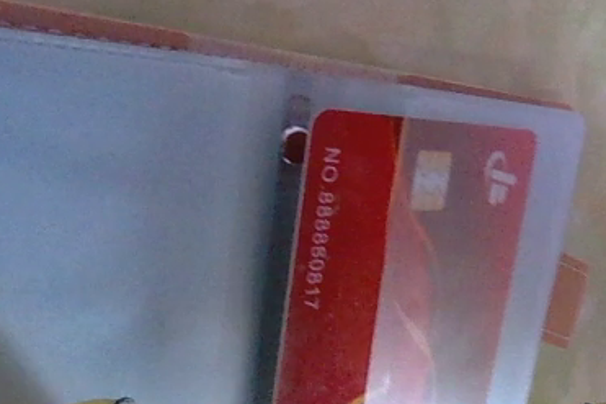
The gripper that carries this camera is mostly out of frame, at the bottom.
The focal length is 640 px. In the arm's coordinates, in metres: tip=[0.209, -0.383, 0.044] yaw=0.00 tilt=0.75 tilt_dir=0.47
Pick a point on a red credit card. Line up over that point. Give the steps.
Red credit card: pixel (414, 202)
Spot straight below the gripper: (299, 356)
Offset right in the picture ~ 0.024 m
Offset up in the picture ~ 0.024 m
Picture right, in the arm's axes = (cos(yaw), sin(yaw)) = (cos(0.00), sin(0.00)) = (1.000, 0.000)
Picture up, in the arm's axes = (-sin(yaw), cos(yaw)) = (0.000, 1.000)
Move = offset right * picture right + offset up * picture up = 0.024 * (1.000, 0.000) + 0.024 * (0.000, 1.000) = (0.024, 0.024) m
New position = tip + move = (0.209, -0.383) + (0.024, 0.024) = (0.233, -0.359) m
Distance to move = sqrt(0.024**2 + 0.024**2) = 0.034 m
Lined up before the move (within 0.02 m)? 0.034 >= 0.02, so no
